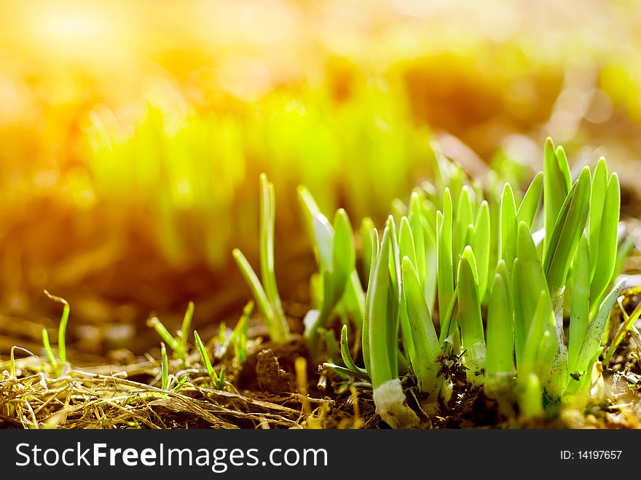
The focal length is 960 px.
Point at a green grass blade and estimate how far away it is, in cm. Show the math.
Location: (382, 317)
Endpoints: (379, 385), (388, 222)
Apparent size = √((388 − 379)² + (385 − 222)²) = 163 px
Real size ≈ 7.5 cm
Depth = focal length × real size ÷ apparent size = 960 × 7.5 ÷ 163 = 44.2 cm
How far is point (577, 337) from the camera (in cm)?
44.3
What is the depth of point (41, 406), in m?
0.49
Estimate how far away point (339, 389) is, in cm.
50.2
